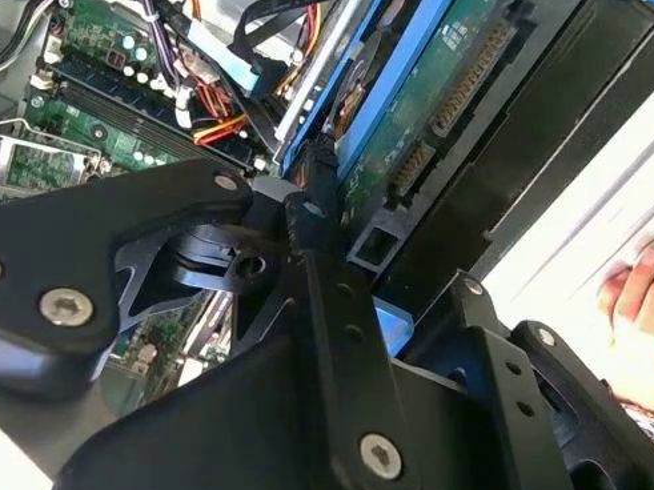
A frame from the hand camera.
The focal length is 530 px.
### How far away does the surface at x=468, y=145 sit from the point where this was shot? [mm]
Approximately 110 millimeters.

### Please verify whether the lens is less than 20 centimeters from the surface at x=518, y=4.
yes

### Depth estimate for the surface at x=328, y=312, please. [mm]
About 83 millimeters from the camera.

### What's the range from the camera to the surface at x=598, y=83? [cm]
Approximately 10.2 centimeters.

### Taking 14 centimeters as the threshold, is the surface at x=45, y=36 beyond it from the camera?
yes

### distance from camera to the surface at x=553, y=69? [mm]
101 millimeters or so.

